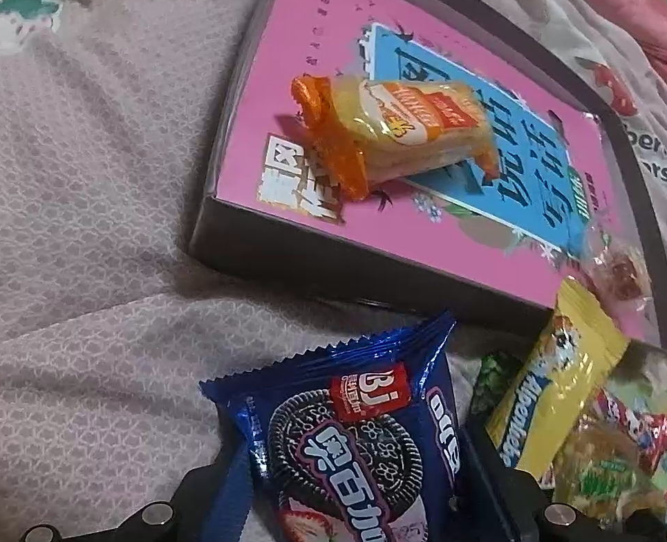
Prompt: Is the surface at (143, 193) nearer the camera than the surface at (421, 496), or is it the reverse?
Response: The surface at (421, 496)

Prompt: At what distance from the camera does the surface at (330, 402) appear?
Response: 9.8cm

Prompt: Is the surface at (19, 443) more than 4cm from where the picture was taken? Answer yes or no.
Response: Yes

Prompt: What's the depth to the surface at (227, 502)?
Response: 8.3cm

Prompt: Say whether the surface at (267, 95) is located less than 7cm from the camera that shot this. Answer yes or no.
Response: No

Prompt: What is the true 3D distance from the surface at (330, 402) to the surface at (267, 95)?
Response: 12.0cm

